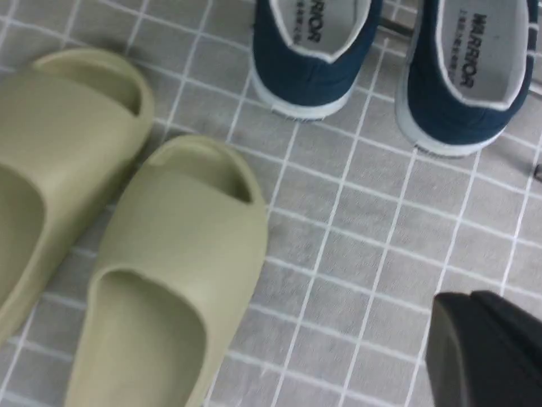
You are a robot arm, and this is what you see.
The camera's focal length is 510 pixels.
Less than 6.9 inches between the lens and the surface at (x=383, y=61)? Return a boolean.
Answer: false
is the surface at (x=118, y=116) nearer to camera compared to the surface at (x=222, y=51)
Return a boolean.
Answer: true
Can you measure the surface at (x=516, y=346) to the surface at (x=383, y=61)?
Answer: 14.7 inches
